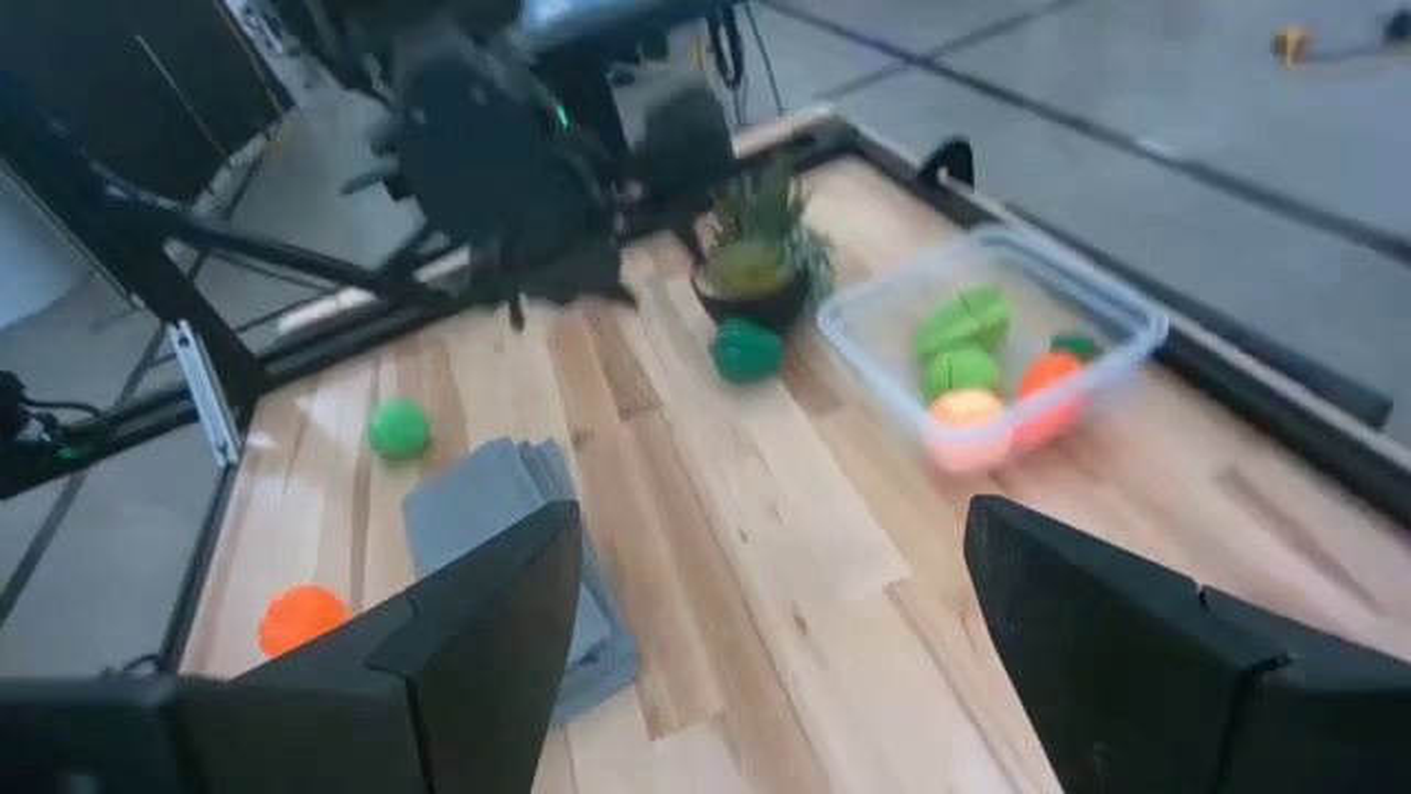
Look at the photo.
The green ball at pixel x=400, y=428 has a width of 1.9 inches.
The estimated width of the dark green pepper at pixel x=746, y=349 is 2.2 inches.
